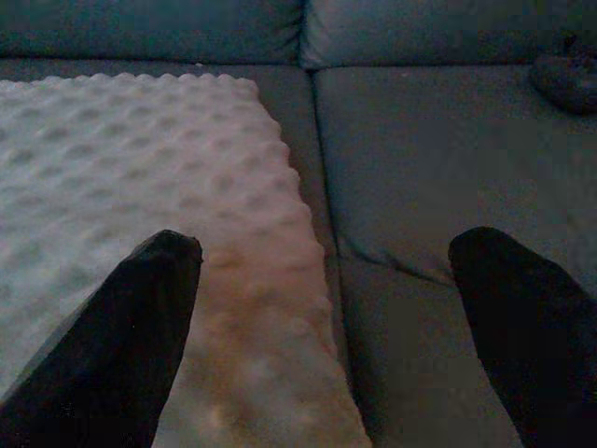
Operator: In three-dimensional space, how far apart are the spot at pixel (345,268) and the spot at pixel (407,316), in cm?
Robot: 4.5 cm
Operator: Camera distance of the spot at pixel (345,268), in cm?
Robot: 23.1 cm
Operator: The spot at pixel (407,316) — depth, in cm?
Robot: 20.7 cm
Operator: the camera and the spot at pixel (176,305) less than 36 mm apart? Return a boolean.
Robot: false
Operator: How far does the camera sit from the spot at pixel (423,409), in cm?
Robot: 17.1 cm
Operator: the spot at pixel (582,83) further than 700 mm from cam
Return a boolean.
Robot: false
